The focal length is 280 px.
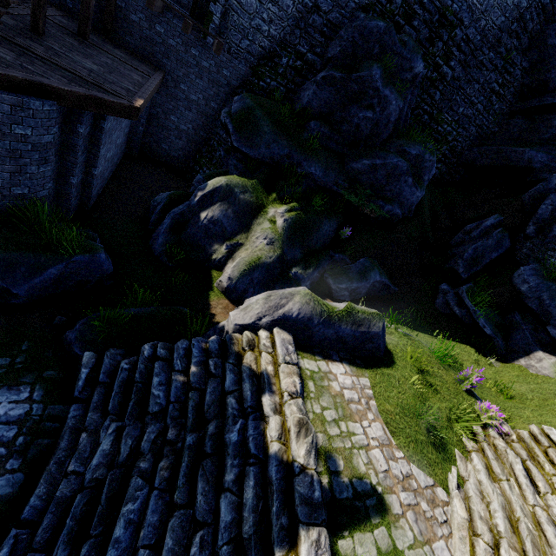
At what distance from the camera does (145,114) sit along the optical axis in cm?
1292

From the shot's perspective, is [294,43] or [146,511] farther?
[294,43]

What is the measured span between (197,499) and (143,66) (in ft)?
47.4

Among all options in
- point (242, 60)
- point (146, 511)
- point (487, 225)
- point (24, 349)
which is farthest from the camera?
point (487, 225)

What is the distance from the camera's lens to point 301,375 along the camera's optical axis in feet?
17.9

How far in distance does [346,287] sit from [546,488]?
24.4 feet

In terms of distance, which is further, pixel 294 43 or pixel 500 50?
pixel 500 50

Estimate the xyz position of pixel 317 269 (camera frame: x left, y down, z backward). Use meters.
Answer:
(-1.59, -0.33, -11.20)

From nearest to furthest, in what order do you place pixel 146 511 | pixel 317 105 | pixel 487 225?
pixel 146 511 < pixel 317 105 < pixel 487 225

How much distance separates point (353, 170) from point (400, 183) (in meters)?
2.35

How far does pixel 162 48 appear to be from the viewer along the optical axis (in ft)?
39.8

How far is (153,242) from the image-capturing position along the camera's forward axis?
9430 millimetres

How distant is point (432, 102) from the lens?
1502 cm

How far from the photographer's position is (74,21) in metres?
10.6

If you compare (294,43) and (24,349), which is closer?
(24,349)

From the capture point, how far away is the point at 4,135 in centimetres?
575

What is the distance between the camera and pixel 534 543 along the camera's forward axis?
4.48 m

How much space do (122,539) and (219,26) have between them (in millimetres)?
16603

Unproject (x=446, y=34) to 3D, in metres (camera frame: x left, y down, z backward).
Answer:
(-8.14, -11.74, -13.39)

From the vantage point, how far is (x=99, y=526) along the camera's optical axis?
11.8ft

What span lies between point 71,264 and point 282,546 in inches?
267

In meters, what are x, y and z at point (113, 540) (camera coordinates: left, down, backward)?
(2.03, 3.25, -3.43)

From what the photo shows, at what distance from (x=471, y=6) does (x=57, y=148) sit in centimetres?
1869
